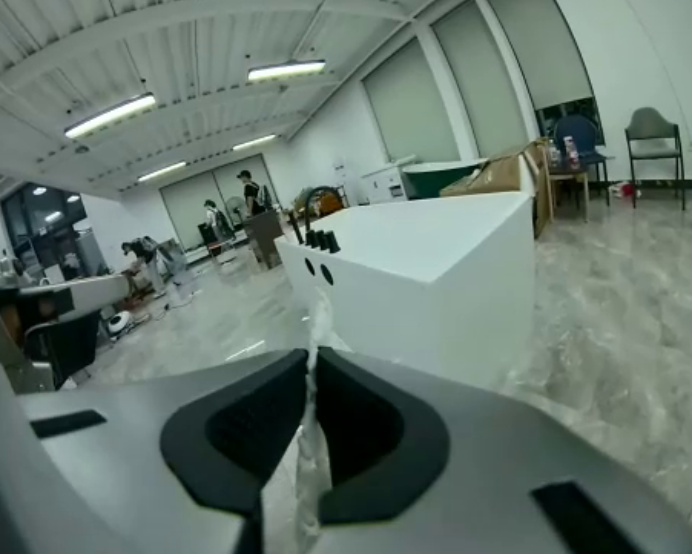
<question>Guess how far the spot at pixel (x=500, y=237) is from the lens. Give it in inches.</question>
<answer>26.2</answer>
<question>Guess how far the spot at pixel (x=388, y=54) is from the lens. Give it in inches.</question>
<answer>106.0</answer>
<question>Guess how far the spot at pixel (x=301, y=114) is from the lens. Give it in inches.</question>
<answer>191.0</answer>
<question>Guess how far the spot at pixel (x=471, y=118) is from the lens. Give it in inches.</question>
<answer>101.8</answer>
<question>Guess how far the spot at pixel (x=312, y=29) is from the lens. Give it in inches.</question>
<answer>76.6</answer>
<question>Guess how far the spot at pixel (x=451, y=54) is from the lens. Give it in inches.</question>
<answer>85.0</answer>
